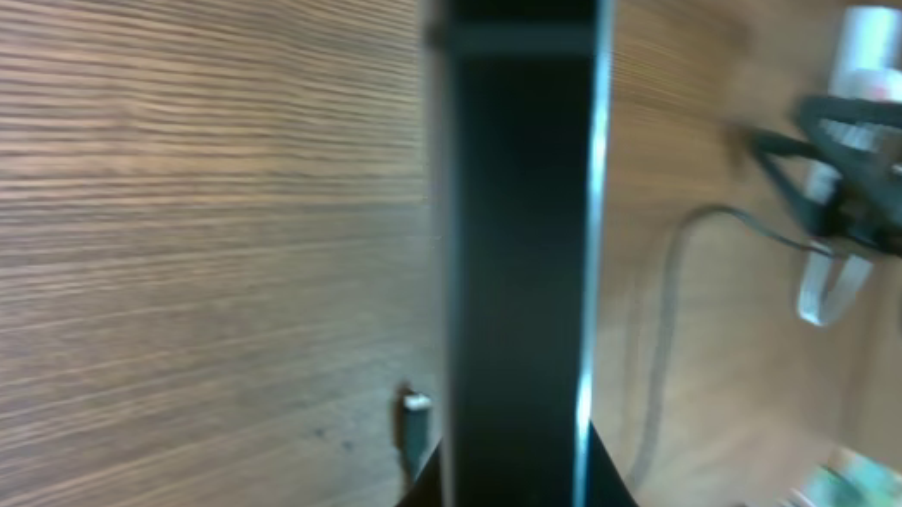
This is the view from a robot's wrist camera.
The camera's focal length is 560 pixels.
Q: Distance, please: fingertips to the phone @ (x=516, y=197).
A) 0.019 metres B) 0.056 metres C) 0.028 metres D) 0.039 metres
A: B) 0.056 metres
